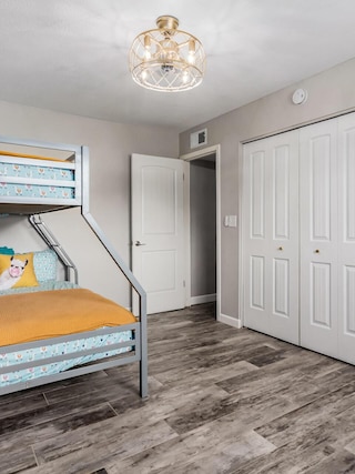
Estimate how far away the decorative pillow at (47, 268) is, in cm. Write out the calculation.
Endpoints: (46, 249), (46, 281)
Actual span: about 34.4 cm
Span in the image = 281 - 249 = 32 px
Focal length: about 350 px
Depth = focal length * actual span / span in the image = 350 * 34.4 / 32 = 376.2 cm
